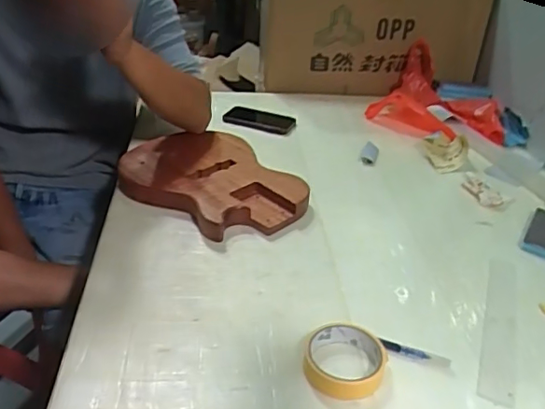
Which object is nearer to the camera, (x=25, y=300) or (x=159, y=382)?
(x=159, y=382)

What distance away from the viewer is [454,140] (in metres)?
1.03

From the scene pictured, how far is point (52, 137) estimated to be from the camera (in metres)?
1.05

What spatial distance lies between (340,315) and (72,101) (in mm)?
688

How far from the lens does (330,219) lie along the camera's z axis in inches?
32.03

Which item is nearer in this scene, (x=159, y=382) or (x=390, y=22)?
(x=159, y=382)

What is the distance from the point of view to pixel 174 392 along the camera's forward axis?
53.8 centimetres

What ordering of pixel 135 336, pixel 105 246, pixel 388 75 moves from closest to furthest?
pixel 135 336
pixel 105 246
pixel 388 75

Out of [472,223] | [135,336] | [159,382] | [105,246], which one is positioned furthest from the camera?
[472,223]

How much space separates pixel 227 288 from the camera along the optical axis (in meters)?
0.68

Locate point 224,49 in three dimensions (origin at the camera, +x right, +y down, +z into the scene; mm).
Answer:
(-207, -670, 2337)

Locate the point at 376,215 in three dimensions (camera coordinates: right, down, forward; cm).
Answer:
(15.8, 1.6, 82.4)

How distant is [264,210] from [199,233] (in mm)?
100

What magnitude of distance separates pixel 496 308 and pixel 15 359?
1.15 m

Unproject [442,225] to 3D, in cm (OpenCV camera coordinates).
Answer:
(25.7, 3.2, 81.8)

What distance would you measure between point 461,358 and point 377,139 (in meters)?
0.57

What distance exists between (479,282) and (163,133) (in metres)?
0.57

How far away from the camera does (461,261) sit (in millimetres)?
751

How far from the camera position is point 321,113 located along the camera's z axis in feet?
3.71

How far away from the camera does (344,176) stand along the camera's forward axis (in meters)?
0.92

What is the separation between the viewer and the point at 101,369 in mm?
560

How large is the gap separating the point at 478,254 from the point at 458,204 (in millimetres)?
129
